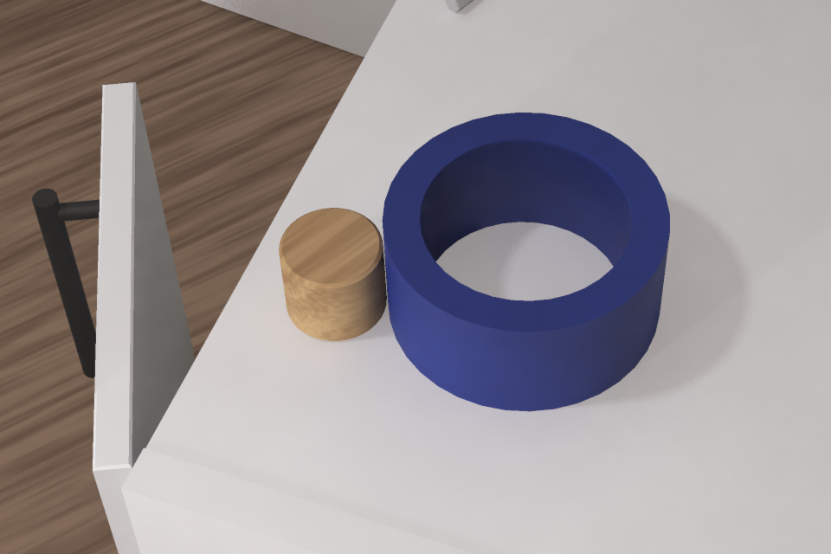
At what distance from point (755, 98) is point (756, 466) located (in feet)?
0.589

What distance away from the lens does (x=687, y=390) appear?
2.161 ft

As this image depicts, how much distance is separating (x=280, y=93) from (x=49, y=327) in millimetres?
199

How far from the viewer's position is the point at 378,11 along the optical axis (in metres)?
1.011

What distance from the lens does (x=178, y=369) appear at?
83.8cm

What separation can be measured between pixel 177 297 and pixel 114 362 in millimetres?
190

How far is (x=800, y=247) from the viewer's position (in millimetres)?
699

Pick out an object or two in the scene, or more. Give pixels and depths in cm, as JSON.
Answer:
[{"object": "cylinder", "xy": [333, 273], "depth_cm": 65.3}]

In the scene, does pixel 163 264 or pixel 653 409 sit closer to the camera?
pixel 653 409

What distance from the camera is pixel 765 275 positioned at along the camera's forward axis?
69.0 centimetres

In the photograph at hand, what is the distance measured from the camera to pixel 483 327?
62.0cm

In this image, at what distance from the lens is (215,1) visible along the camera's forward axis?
107.3 cm

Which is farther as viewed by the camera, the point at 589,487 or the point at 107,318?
the point at 107,318

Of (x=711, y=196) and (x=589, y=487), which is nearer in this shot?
(x=589, y=487)

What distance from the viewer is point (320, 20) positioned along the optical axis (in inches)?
40.96

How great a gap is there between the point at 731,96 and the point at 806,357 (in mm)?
133

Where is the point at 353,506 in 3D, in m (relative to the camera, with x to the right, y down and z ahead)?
(-0.022, 0.080, 0.633)

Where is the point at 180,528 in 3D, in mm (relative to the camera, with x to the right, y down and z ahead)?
(-84, 90, 647)
